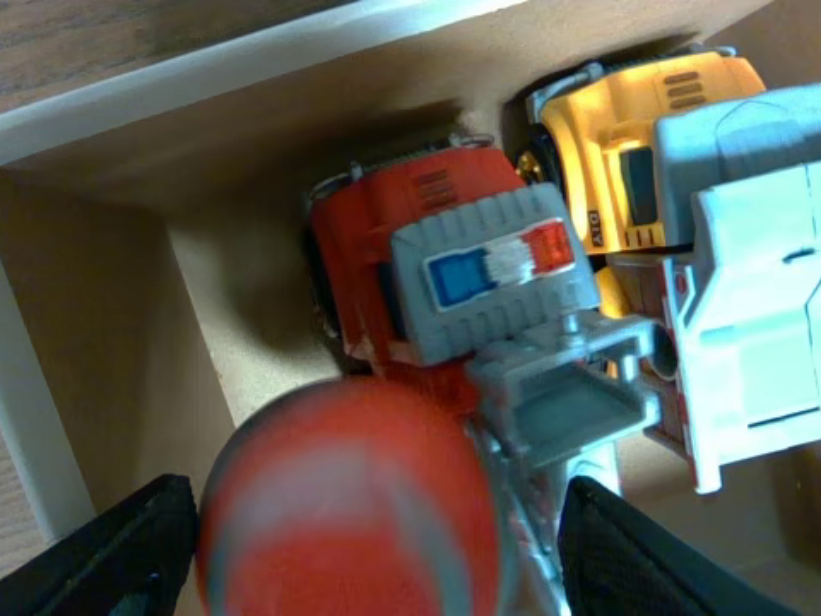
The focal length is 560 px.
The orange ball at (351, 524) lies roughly 0.6 in from the fingertips.
